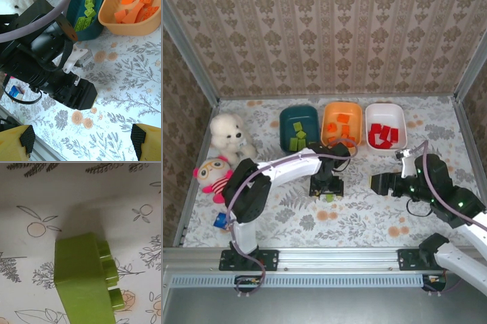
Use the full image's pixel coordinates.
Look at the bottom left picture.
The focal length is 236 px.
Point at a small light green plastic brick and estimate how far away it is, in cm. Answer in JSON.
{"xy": [82, 282], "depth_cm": 8.9}
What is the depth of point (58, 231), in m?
0.112
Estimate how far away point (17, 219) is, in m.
0.107
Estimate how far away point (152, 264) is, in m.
0.126
